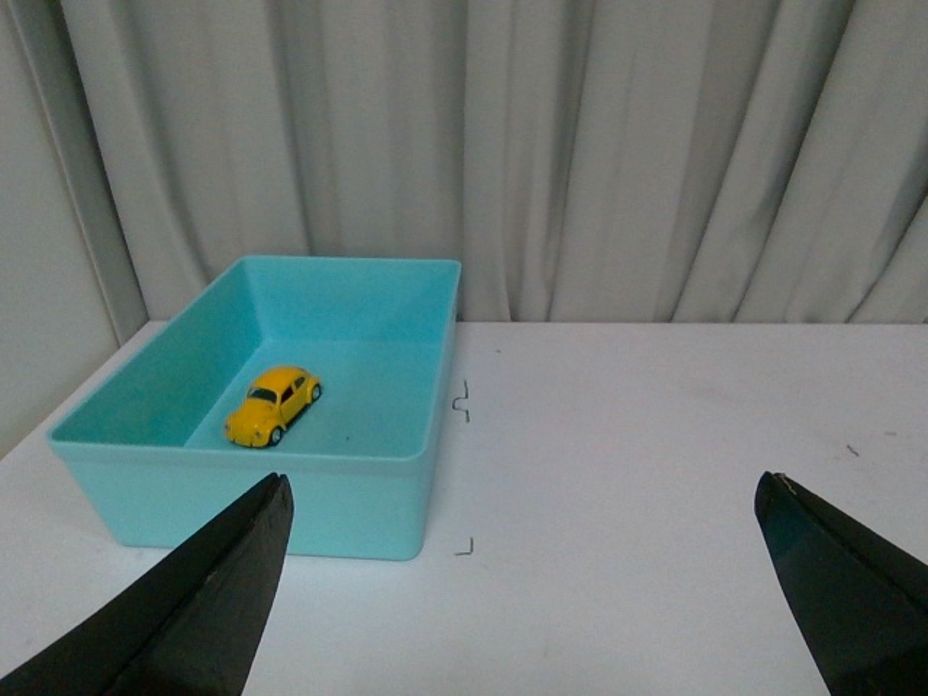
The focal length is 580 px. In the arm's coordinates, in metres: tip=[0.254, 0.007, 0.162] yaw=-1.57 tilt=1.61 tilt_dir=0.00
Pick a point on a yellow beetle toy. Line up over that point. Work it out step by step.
Yellow beetle toy: pixel (271, 406)
Going straight down, the gripper lands: below the picture
Gap right in the picture ≈ -0.162 m
Gap up in the picture ≈ 0.326 m
Picture right, in the arm's axes = (cos(yaw), sin(yaw)) = (cos(-1.57), sin(-1.57)) = (0.001, -1.000)
Picture up, in the arm's axes = (-sin(yaw), cos(yaw)) = (1.000, 0.001)
Move = gap right * picture right + gap up * picture up = -0.162 * (0.001, -1.000) + 0.326 * (1.000, 0.001) = (0.326, 0.162) m
Goal = tip + move = (0.254, 0.007) + (0.326, 0.162) = (0.580, 0.169) m
Length of the move = sqrt(0.326^2 + 0.162^2) = 0.364 m
Lined up before moving (within 0.02 m)? 0.364 >= 0.02, so no
